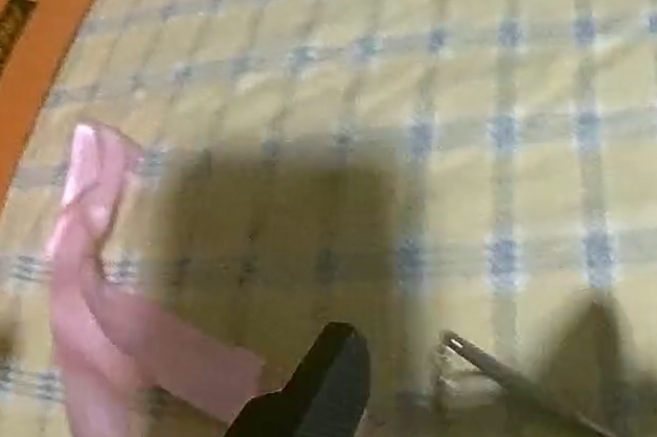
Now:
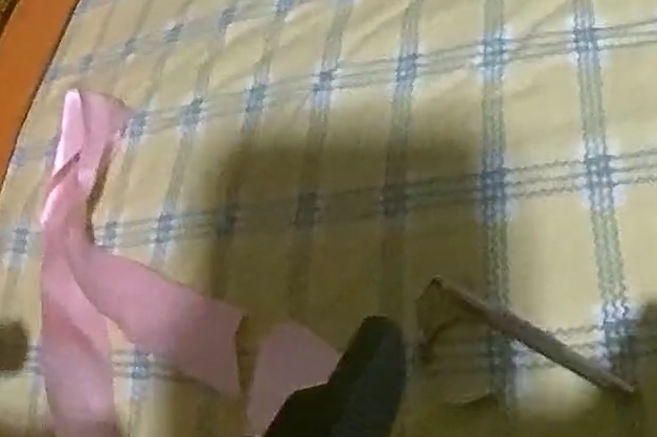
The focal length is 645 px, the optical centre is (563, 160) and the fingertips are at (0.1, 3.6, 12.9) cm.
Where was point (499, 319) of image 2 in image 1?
[504, 376]
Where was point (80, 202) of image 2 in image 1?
[93, 237]
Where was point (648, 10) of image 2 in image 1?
[645, 101]
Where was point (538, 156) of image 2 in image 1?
[543, 232]
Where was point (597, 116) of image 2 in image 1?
[597, 198]
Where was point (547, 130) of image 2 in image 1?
[552, 208]
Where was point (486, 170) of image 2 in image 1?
[496, 243]
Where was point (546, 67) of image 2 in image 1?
[552, 149]
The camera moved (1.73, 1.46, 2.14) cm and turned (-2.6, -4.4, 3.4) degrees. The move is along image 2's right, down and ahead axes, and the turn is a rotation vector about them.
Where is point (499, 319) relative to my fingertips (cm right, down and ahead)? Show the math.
Match in image 1: (504, 376)
Lens distortion: small
Without the rotation = (504, 376) rotated by (2.6, 4.4, -3.4) degrees = (566, 345)
Shift in x = 566 - 499 = 67 px
Pixels from centre = 566 - 563 = 3 px
Depth = (focal length × move right - pixels from centre × move ahead) / shift = (645 × 1.73 - 3 × 2.14) / 67 = (1115.85 - 6.42) / 67 = 1109.43 / 67 = 16.6 cm
Right of the camera = (x - centre x) × depth / focal length = (499 - 563) × 16.6 / 645 = -1.6 cm
Down from the camera = (y - centre y) × depth / focal length = (319 - 160) × 16.6 / 645 = 4.1 cm
Offset = (right, down, depth) - fingertips = (-1.6, 4.1, 16.6) - (0.1, 3.6, 12.9) = (-1.7, 0.5, 3.7) cm
Would the fingertips close on that exact spot? no
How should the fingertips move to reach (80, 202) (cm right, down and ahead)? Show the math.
Match in image 1: (93, 237)
Lens distortion: too large to triangulate
Estimated depth ≈ 19.8 cm
Right of the camera ≈ -18.7 cm
Down from the camera ≈ 1.6 cm
Offset = (right, down, depth) - fingertips = (-18.7, 1.6, 19.8) - (0.1, 3.6, 12.9) = (-18.8, -2.0, 6.9) cm
Would the fingertips close on that exact spot? no
